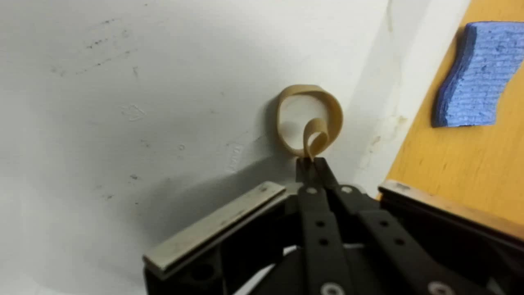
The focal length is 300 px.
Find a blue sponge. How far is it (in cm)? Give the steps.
Location: (478, 78)
Edge pixels: (452, 64), (506, 85)
Size in pixels = sqrt((506 - 452)^2 + (85 - 64)^2) = 58 px
Real size: about 6.1 cm
Distance from the camera = focal length * real size / size in pixels = 300 * 6.1 / 58 = 31.6 cm
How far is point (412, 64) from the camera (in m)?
0.173
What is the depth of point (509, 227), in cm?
10.4
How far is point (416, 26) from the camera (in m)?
0.165
